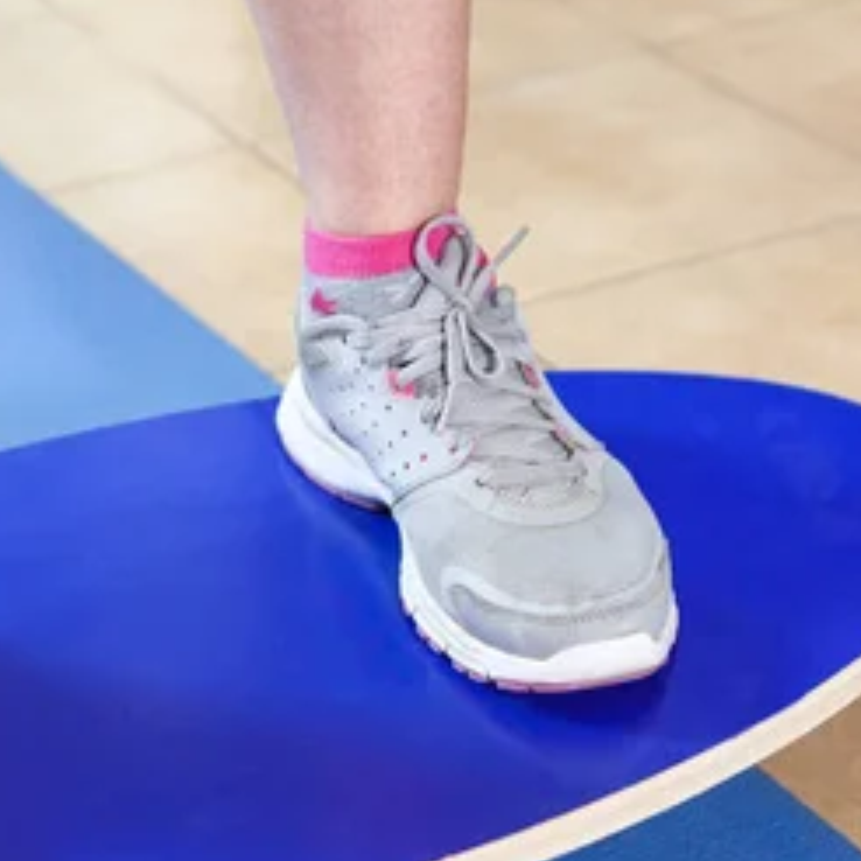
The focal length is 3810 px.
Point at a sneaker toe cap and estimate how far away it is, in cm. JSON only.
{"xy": [551, 572], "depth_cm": 153.2}
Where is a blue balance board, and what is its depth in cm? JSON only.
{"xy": [103, 740], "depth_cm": 153.7}
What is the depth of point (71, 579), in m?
1.658
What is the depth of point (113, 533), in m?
1.687
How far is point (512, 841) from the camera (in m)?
1.457
